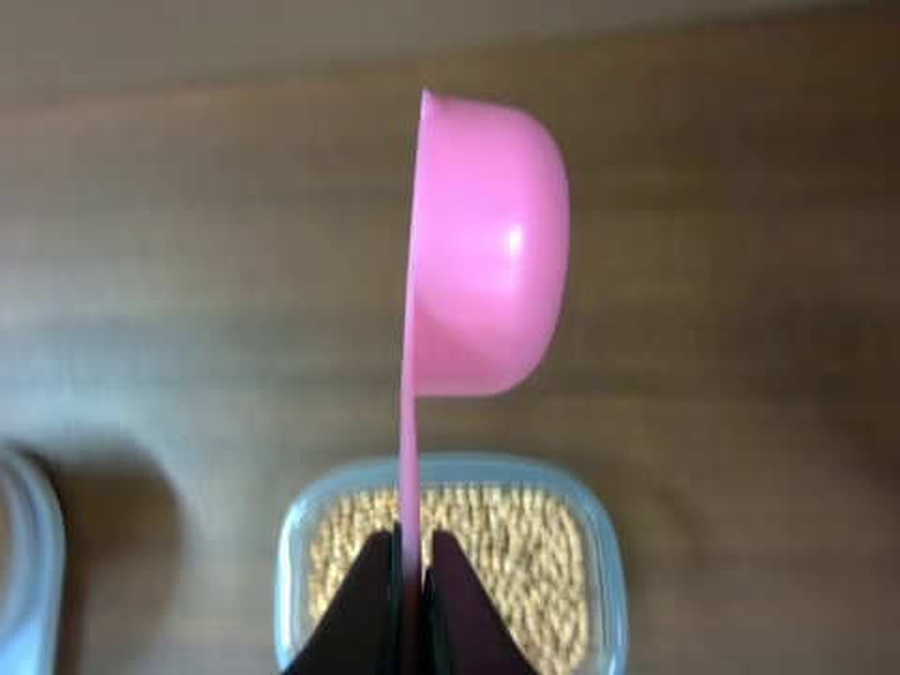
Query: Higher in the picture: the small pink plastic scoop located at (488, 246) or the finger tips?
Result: The small pink plastic scoop located at (488, 246)
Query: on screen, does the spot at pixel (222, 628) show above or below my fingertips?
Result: Below
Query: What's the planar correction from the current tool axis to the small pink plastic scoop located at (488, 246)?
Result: 14 millimeters right, 40 millimeters up
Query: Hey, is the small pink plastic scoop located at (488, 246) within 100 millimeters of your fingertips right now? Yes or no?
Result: Yes
